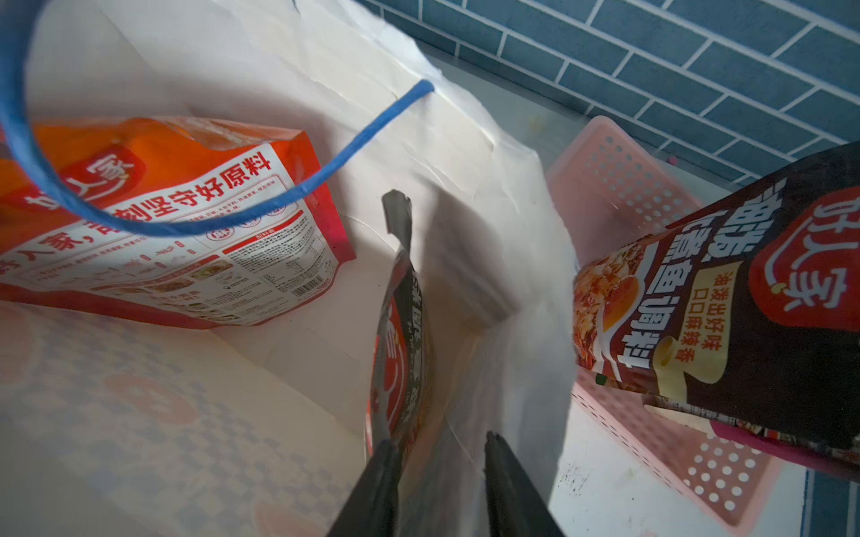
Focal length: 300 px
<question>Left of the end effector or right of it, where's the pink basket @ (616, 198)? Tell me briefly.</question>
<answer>For alignment with the pink basket @ (616, 198), the direction of travel is right.</answer>
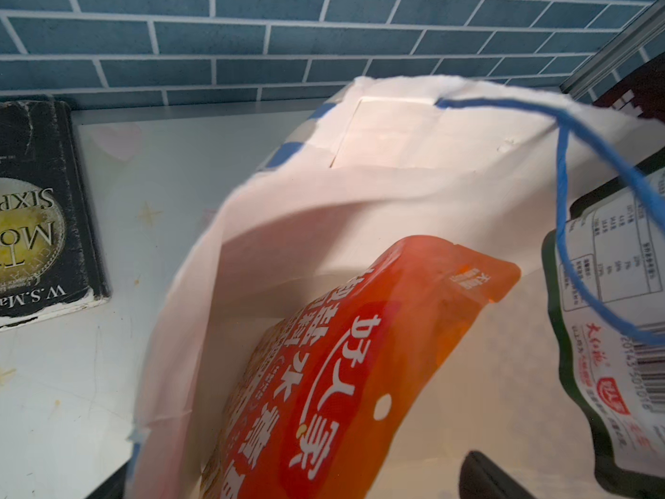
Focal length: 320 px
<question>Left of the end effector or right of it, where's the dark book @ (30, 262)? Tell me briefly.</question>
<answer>For alignment with the dark book @ (30, 262), the direction of travel is left.</answer>
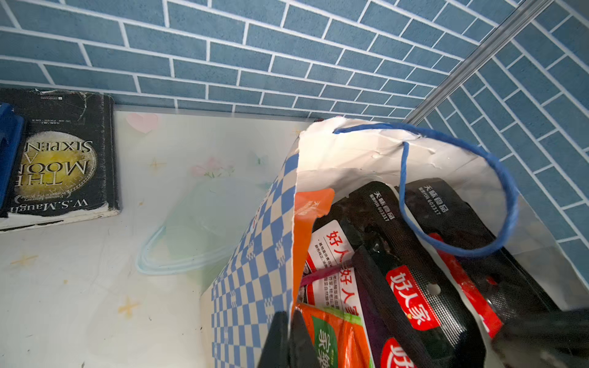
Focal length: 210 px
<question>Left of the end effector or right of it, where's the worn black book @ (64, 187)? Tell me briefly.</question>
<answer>For alignment with the worn black book @ (64, 187), the direction of travel is left.</answer>
